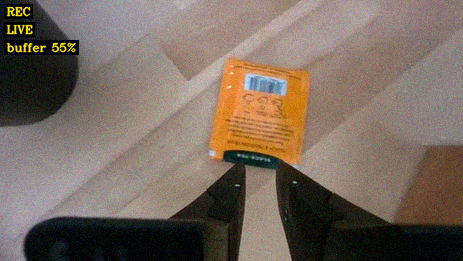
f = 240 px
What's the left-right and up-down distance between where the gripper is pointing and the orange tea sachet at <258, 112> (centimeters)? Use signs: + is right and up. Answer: (+0.7, +1.3)
